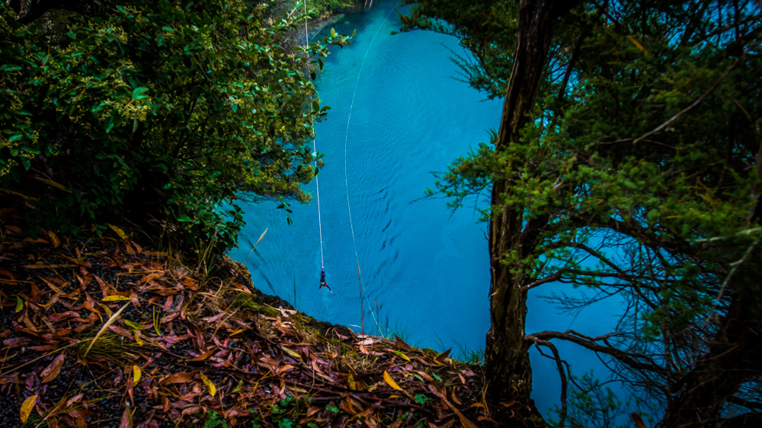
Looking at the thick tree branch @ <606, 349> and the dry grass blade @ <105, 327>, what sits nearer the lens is the dry grass blade.
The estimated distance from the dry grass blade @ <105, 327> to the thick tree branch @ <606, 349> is 252 centimetres.
